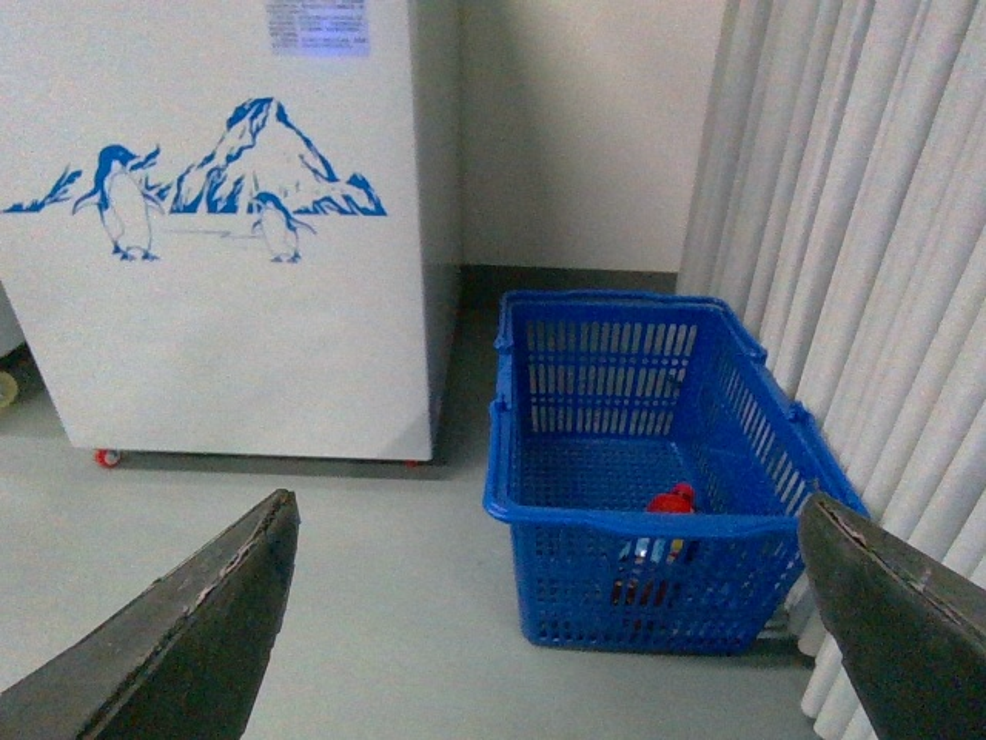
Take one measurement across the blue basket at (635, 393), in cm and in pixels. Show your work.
True span: about 33.4 cm
Opposite edges: (489, 463), (849, 485)
Apparent span = sqrt((849 - 489)^2 + (485 - 463)^2) = 361 px
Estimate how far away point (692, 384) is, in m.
0.929
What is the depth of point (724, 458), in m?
0.814
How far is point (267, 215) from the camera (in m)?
0.688
